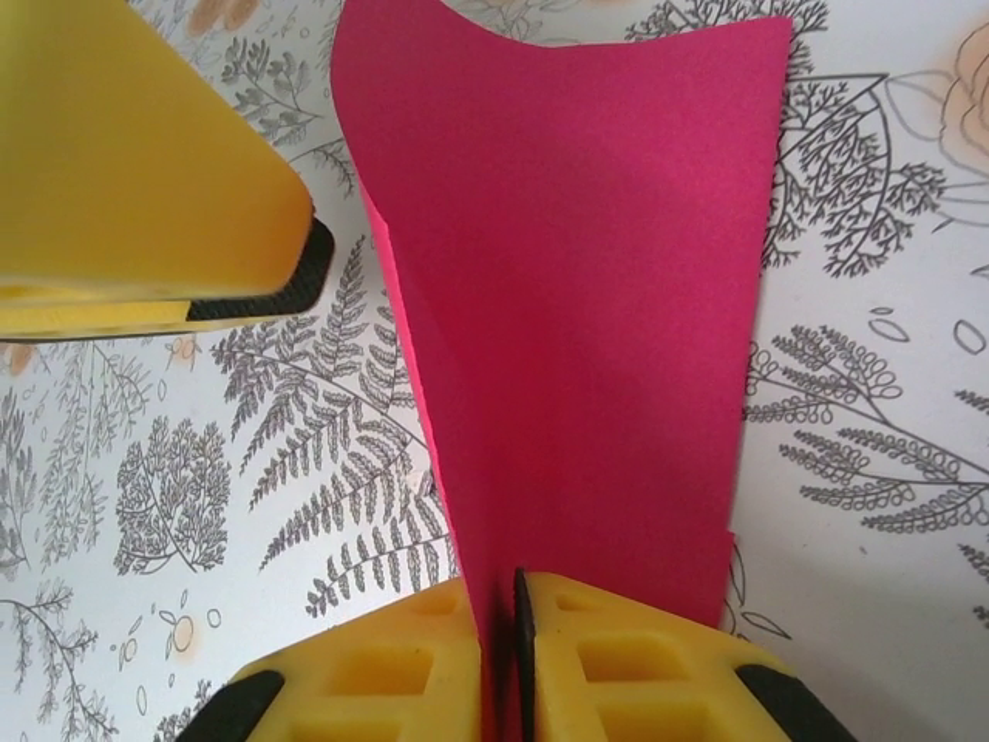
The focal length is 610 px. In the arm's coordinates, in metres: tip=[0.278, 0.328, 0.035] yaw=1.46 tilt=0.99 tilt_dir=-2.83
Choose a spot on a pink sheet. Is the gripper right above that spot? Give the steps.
Pink sheet: at (567, 200)
Spot straight below the gripper: (506, 600)
Gap right in the image ≈ 0.011 m
Gap up in the image ≈ 0.078 m
Image right, in the arm's axes = (cos(yaw), sin(yaw)) = (cos(1.46), sin(1.46)) = (0.111, 0.994)
Image up, in the arm's axes = (-sin(yaw), cos(yaw)) = (-0.994, 0.111)
Move = gap right × image right + gap up × image up = 0.011 × (0.111, 0.994) + 0.078 × (-0.994, 0.111) = (-0.076, 0.020) m
New position = tip + move = (0.278, 0.328) + (-0.076, 0.020) = (0.202, 0.348) m
Length of the move = √((-0.076)² + 0.020²) = 0.079 m
Lined up (within 0.02 m)? 0.079 ≥ 0.02, so no
